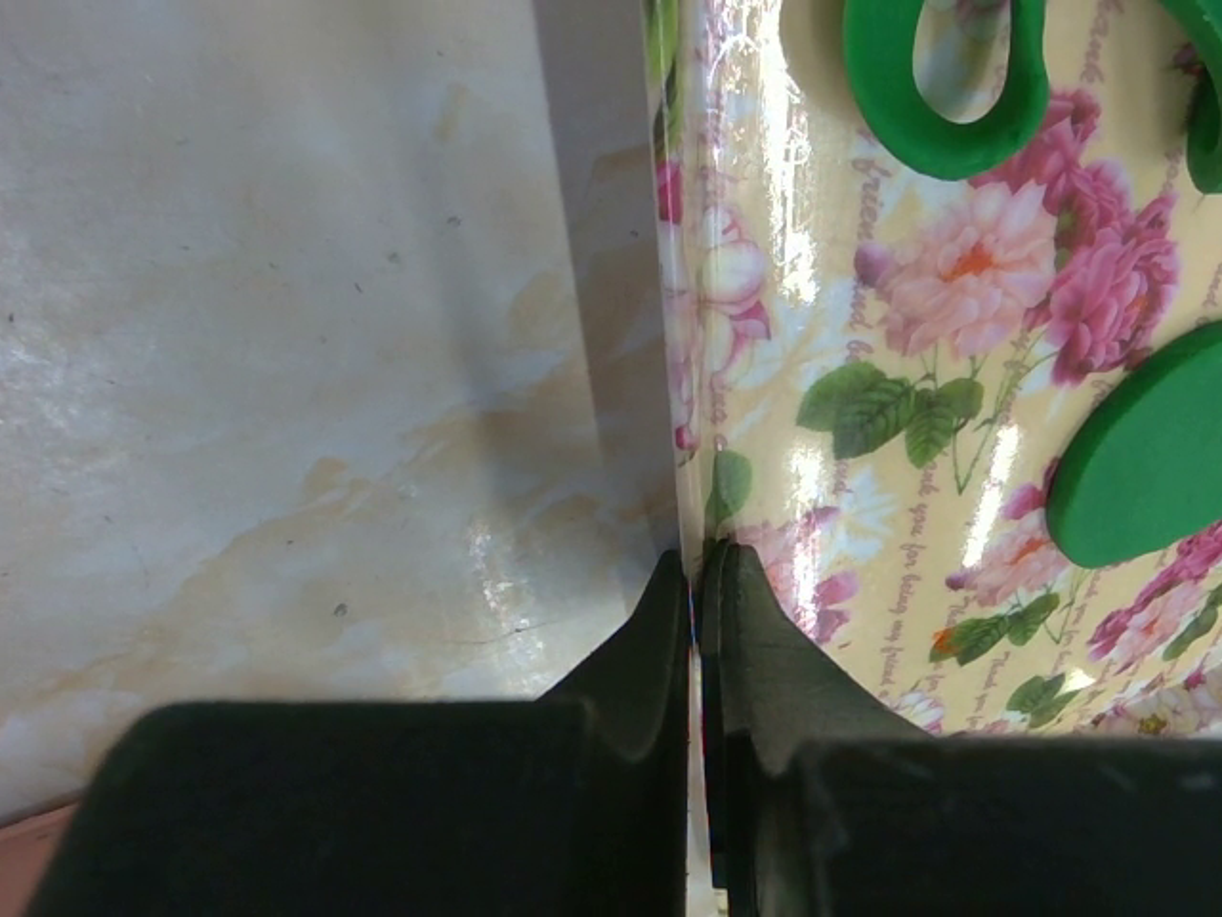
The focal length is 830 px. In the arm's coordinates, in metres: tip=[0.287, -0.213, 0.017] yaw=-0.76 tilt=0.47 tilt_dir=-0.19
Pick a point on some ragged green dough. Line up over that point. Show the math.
Ragged green dough: at (1184, 440)
Spot straight below the gripper: (712, 565)
Gap right in the image ≈ 0.101 m
Gap up in the image ≈ 0.008 m
Image right, in the arm's axes = (cos(yaw), sin(yaw)) = (cos(-0.76), sin(-0.76)) = (0.725, -0.689)
Image up, in the arm's axes = (-sin(yaw), cos(yaw)) = (0.689, 0.725)
Move = gap right · image right + gap up · image up = 0.101 · (0.725, -0.689) + 0.008 · (0.689, 0.725) = (0.079, -0.064) m
Target = tip + move = (0.287, -0.213) + (0.079, -0.064) = (0.366, -0.277) m
Distance to move = √(0.079² + (-0.064)²) = 0.102 m
Lined up already (within 0.02 m)? 0.102 ≥ 0.02, so no
